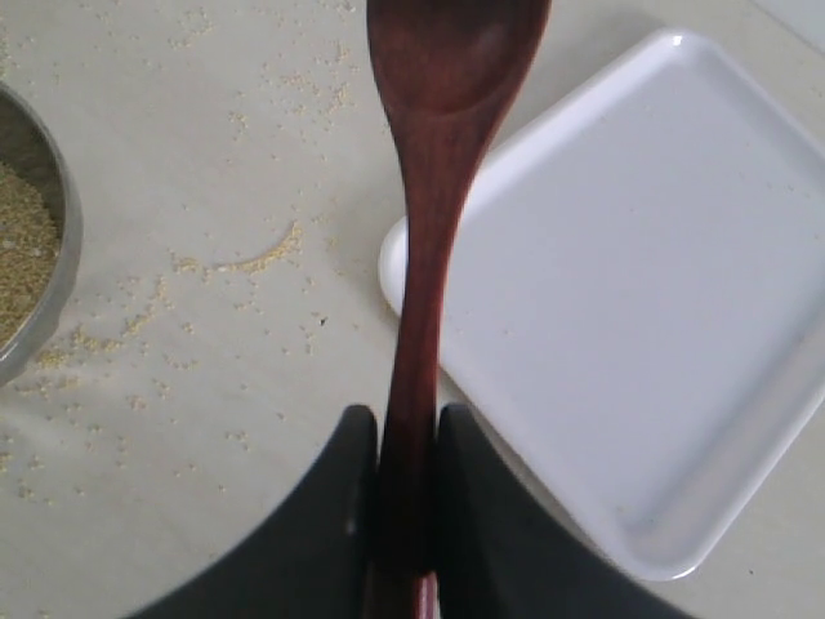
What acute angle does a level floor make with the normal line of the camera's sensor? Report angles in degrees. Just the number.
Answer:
68
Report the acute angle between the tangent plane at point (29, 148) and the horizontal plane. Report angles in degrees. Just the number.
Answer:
74
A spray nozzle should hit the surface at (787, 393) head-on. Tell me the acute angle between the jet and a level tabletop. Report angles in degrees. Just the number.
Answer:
65
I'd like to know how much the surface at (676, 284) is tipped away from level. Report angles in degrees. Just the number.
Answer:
0
